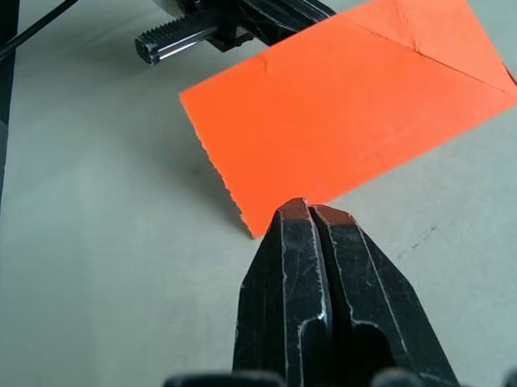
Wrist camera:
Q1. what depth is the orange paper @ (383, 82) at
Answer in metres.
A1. About 0.164 m.

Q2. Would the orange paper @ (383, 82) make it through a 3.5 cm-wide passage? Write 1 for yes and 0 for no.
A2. 0

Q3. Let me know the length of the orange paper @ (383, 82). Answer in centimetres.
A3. About 13.6 cm.

